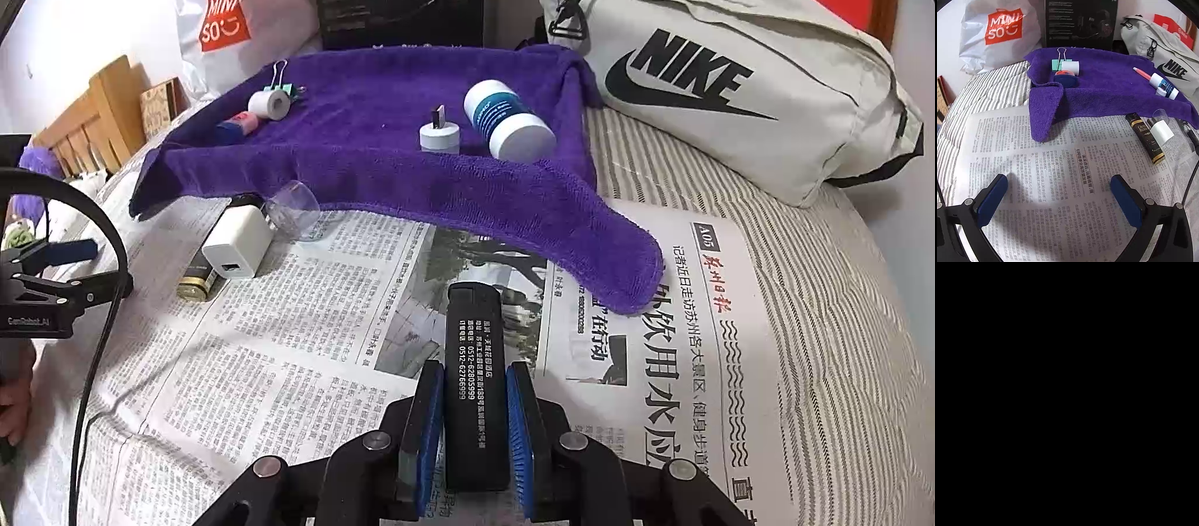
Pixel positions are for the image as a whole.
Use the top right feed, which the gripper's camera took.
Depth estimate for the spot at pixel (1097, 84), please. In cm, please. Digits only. 20.6
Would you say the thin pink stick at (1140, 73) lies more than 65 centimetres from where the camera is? no
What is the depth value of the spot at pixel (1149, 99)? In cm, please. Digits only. 14.7
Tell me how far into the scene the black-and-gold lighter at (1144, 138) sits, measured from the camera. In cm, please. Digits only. 13.6
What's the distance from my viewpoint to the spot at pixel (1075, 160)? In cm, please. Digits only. 12.2
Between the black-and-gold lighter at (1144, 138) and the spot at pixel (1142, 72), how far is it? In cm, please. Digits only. 24.4
